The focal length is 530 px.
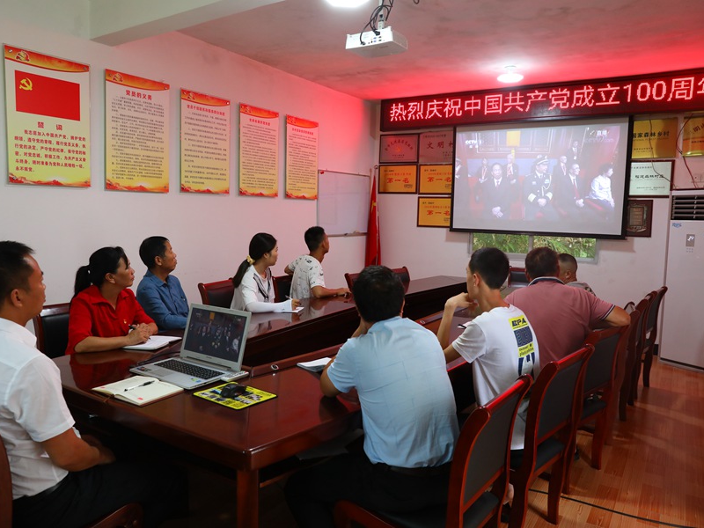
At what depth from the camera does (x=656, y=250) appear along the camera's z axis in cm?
507

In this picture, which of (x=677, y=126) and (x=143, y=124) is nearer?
(x=143, y=124)

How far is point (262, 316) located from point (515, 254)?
3652 millimetres

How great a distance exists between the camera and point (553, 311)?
2497mm

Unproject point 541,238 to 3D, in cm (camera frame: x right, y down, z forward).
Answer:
(202, -27, 568)

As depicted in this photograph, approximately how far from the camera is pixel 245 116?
462 centimetres

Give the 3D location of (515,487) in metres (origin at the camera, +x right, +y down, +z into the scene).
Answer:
(0.59, 0.81, 1.93)

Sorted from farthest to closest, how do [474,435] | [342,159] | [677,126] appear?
1. [342,159]
2. [677,126]
3. [474,435]

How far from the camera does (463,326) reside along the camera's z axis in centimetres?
300

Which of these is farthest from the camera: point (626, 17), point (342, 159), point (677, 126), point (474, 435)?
point (342, 159)

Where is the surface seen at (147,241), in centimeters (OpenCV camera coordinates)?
(-118, -13, 303)

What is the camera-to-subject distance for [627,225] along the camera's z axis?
5166 millimetres

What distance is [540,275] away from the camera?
106 inches

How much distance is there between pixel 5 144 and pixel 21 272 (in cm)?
208

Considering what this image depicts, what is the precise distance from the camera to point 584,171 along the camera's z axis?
208 inches

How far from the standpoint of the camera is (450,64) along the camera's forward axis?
4667 mm

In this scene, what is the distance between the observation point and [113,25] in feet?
10.8

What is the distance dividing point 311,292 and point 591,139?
3.32 metres

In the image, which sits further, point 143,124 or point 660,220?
point 660,220

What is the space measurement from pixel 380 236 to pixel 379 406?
5.07 meters

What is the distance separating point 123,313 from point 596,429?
95.5 inches

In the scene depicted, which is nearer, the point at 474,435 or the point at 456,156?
the point at 474,435

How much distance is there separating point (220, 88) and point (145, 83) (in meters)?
0.73
